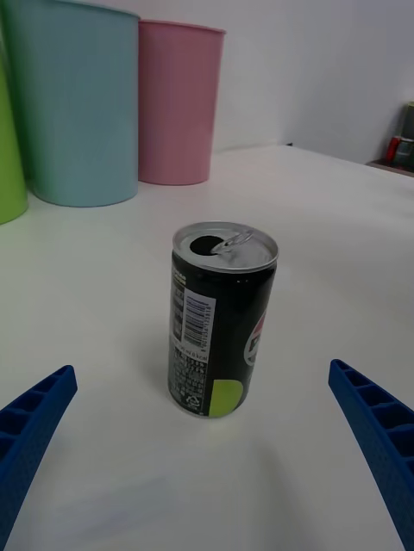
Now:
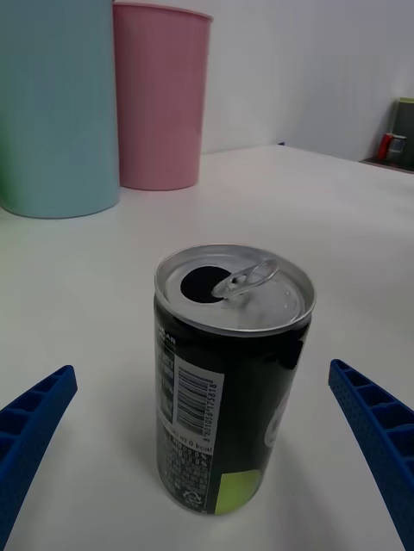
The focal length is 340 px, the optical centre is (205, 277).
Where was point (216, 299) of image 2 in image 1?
[213, 254]
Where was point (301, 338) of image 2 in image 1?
[269, 279]
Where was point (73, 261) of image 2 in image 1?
[100, 242]
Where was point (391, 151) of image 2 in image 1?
[398, 153]
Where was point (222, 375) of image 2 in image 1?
[214, 300]
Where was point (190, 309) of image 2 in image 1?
[195, 258]
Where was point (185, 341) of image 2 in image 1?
[192, 277]
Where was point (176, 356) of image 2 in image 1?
[185, 288]
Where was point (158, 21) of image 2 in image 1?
[177, 36]
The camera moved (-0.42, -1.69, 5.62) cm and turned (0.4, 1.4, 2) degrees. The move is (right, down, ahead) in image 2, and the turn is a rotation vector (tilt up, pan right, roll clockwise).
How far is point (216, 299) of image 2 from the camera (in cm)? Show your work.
Match in image 1: (213, 254)
Lens distortion: small
Corrected for the turn = (213, 254) rotated by (-0.4, -1.4, -2) degrees = (204, 256)
Disparity in y = 256 − 299 = -43 px
Pixels from centre = 256 − 277 = -21 px
Depth = (focal length × move down − pixels from centre × move ahead) / disparity = (340 × (-1.69) − (-21) × 5.62) / (-43) = (-574.6 − (-118.02)) / (-43) = -456.58 / (-43) = 10.6 cm
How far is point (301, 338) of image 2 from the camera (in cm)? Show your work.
Match in image 1: (269, 279)
Lens distortion: small
Corrected for the turn = (269, 279) rotated by (-0.4, -1.4, -2) degrees = (261, 279)
Disparity in y = 279 − 338 = -59 px
Pixels from centre = 279 − 277 = 2 px
Depth = (focal length × move down − pixels from centre × move ahead) / disparity = (340 × (-1.69) − 2 × 5.62) / (-59) = (-574.6 − 11.24) / (-59) = -585.84 / (-59) = 9.9 cm
